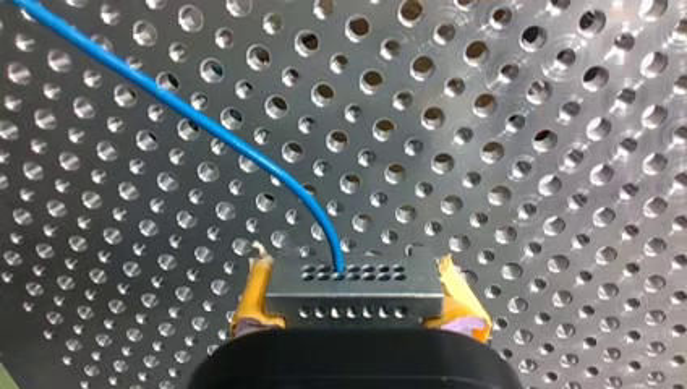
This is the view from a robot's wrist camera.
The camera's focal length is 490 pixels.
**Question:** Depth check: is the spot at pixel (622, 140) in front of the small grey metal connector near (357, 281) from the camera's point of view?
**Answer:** no

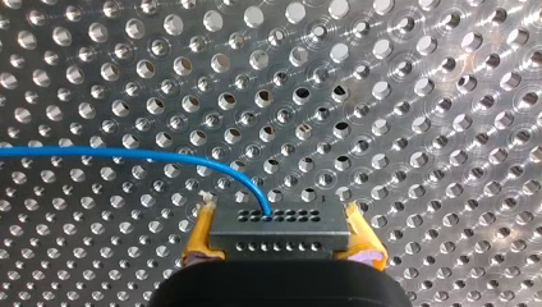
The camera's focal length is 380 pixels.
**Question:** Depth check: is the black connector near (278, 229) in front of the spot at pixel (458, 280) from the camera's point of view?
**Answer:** yes

